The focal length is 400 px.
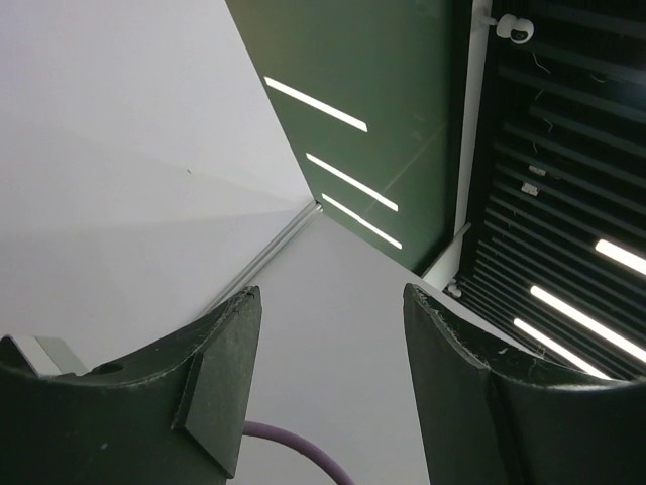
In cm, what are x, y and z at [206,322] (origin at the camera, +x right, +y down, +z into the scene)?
(-3.2, 2.1, 10.5)

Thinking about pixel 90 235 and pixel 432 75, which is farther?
pixel 432 75

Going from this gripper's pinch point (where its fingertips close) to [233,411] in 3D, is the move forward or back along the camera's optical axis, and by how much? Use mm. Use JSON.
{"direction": "back", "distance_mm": 39}

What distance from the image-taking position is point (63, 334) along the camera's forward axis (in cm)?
77.6

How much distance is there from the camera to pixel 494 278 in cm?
287.8

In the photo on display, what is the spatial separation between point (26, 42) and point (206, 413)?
1.998 feet

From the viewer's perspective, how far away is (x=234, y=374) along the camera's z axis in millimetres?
111

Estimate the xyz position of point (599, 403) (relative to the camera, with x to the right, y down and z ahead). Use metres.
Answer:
(0.030, 0.018, 0.043)

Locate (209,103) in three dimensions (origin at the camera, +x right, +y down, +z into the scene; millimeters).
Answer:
(-219, -257, 724)

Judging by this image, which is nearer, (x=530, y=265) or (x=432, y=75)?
(x=432, y=75)

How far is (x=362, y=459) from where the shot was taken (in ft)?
2.746

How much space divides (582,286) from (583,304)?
17.9cm

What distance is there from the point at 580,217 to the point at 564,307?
0.845 metres

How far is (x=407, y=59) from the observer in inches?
61.62

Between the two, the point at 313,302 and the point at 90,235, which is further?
the point at 313,302

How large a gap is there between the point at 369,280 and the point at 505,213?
175.1cm

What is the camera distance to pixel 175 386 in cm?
7.1

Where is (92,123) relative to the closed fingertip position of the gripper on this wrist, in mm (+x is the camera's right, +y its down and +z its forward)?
(-362, -202, 450)

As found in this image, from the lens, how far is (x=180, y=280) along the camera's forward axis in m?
0.929

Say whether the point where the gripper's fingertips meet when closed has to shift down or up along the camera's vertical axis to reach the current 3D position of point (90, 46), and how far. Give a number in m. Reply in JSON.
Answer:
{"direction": "up", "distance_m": 0.291}

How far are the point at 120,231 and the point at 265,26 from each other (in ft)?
3.453

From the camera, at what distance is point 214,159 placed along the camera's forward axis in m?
0.806

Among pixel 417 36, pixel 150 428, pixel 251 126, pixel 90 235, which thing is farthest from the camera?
pixel 417 36

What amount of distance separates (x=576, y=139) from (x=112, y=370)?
2093mm

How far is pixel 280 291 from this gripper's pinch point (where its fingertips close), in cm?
93.6

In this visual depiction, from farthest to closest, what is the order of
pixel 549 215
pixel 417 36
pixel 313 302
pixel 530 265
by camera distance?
1. pixel 530 265
2. pixel 549 215
3. pixel 417 36
4. pixel 313 302

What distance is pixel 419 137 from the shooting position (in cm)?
198.8
